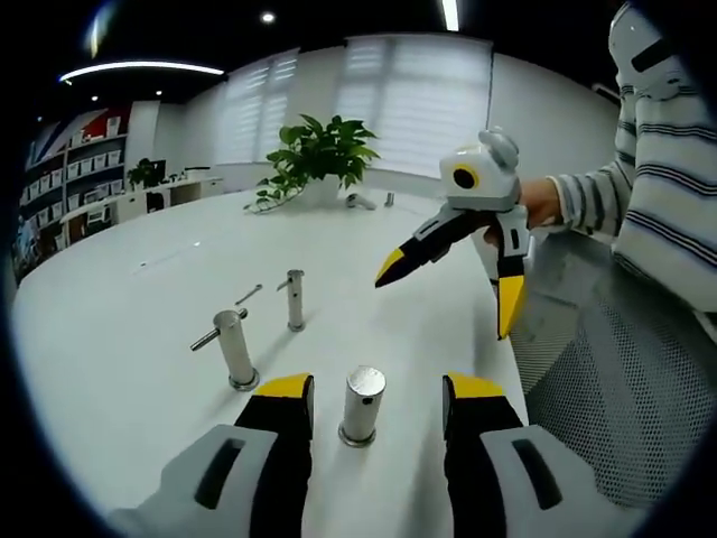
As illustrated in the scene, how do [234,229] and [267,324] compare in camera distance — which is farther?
[234,229]

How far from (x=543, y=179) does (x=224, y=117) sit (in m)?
4.34

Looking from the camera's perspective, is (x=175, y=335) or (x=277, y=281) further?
(x=277, y=281)

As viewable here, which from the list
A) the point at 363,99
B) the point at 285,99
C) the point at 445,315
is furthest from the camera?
the point at 285,99

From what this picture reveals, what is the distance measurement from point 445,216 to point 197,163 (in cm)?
473.0

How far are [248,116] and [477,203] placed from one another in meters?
3.79

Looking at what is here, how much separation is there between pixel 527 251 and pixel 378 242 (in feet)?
1.29

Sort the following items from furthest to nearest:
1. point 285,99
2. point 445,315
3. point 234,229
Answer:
point 285,99
point 234,229
point 445,315

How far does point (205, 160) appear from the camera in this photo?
2.99 metres

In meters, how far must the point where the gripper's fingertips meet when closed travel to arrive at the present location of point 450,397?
0.04

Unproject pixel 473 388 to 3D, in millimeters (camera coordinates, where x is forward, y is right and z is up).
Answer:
(87, 42, -49)

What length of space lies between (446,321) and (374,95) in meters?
2.69

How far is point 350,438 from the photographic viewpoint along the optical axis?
130 mm

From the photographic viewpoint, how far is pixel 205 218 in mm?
576

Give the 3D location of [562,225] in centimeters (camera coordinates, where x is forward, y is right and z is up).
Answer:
(23.8, 25.0, 6.4)

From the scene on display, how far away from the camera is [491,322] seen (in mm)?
291

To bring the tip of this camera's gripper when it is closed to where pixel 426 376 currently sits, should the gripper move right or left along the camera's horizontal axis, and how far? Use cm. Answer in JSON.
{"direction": "right", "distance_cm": 4.3}

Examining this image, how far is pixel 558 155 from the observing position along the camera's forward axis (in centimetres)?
166.4

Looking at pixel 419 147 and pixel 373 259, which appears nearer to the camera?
pixel 373 259

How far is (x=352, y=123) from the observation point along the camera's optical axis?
2.410 feet

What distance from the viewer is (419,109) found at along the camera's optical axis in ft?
6.57

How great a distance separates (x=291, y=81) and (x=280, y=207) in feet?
9.26

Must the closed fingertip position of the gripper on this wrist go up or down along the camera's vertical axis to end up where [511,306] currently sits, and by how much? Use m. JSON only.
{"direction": "up", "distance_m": 0.035}

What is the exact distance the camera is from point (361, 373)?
0.374 ft

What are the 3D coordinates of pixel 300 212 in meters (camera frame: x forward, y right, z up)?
(0.730, -0.241, 0.201)

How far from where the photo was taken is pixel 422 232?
0.27m

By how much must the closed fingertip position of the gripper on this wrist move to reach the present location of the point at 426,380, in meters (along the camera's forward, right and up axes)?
(0.077, 0.042, -0.036)
